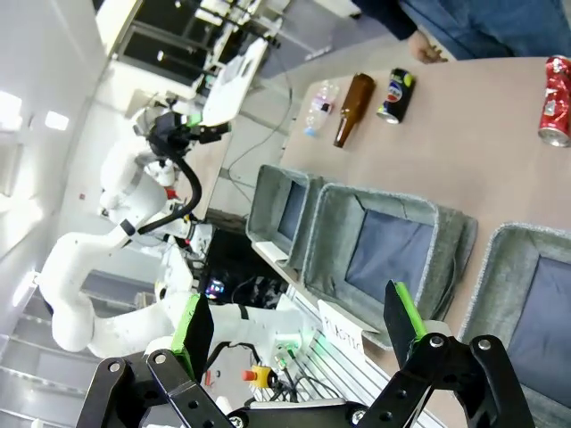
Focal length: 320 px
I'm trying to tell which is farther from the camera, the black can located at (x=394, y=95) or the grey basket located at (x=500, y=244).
The black can.
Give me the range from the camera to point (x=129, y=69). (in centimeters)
489 cm.
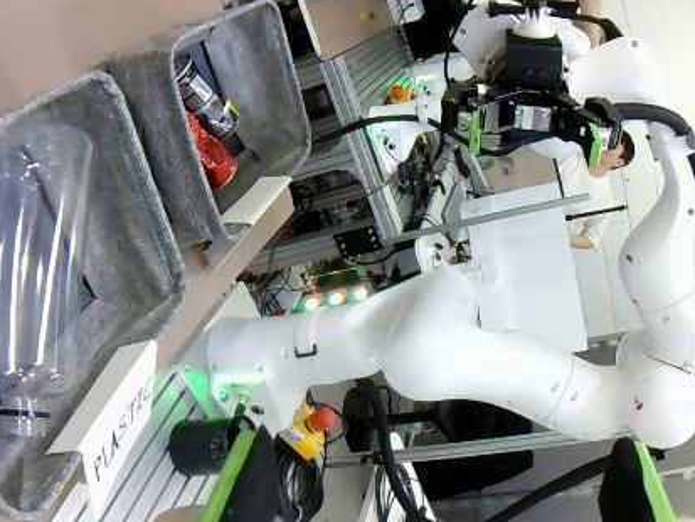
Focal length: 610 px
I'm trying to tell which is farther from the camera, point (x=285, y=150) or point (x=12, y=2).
Point (x=285, y=150).
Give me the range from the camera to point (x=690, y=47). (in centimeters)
265 cm.
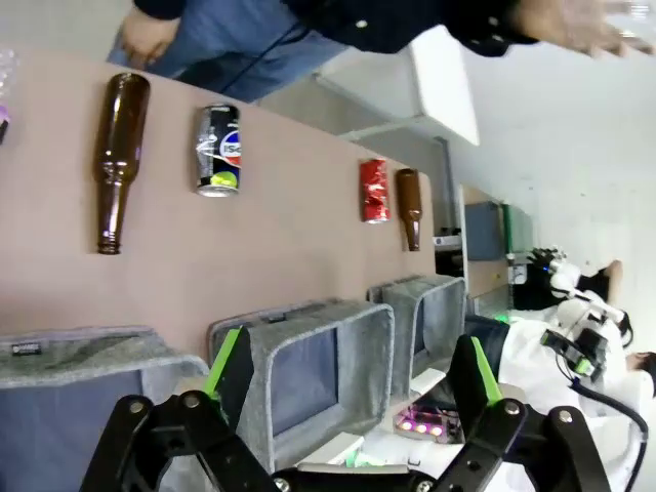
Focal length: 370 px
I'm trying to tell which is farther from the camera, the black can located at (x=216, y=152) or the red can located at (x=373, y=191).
The red can.
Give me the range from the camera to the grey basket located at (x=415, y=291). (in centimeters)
71 cm.
